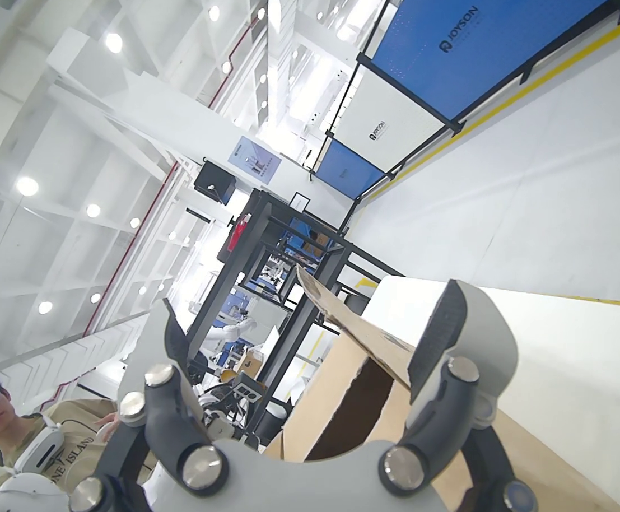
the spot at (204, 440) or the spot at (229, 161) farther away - the spot at (229, 161)
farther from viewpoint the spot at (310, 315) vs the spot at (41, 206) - the spot at (41, 206)
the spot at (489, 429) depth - 7.2 cm
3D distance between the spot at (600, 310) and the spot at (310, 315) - 75.9 cm
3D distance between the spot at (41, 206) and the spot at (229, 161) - 242.7 cm
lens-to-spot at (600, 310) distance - 23.9 cm
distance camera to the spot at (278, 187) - 374.7 cm
